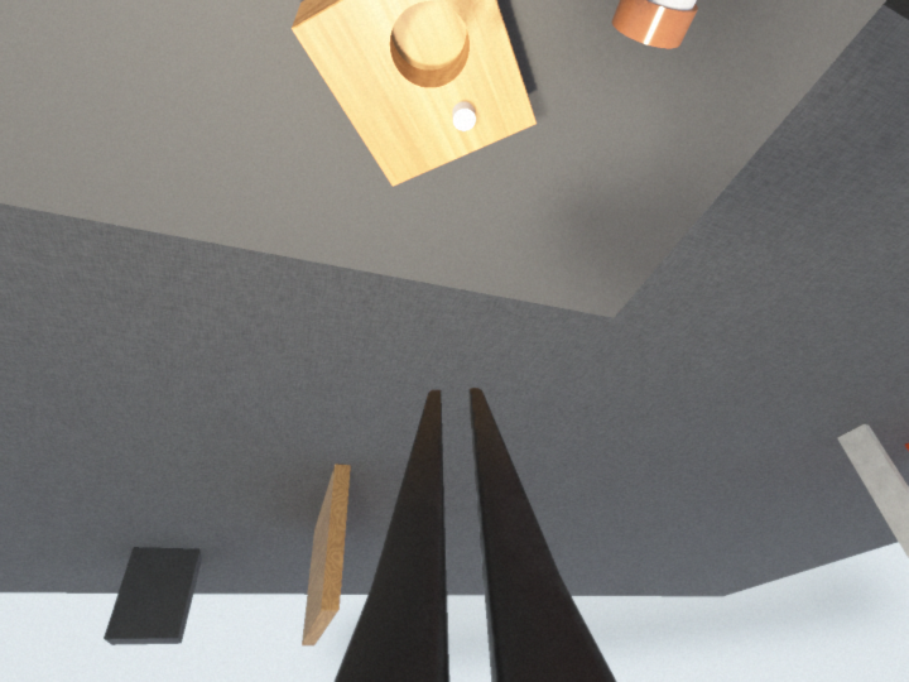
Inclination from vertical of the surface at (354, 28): 90°
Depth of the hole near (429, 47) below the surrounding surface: 1.8 cm
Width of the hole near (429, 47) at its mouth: 3.4 cm
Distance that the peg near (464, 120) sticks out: 0.7 cm
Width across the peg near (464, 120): 1.0 cm
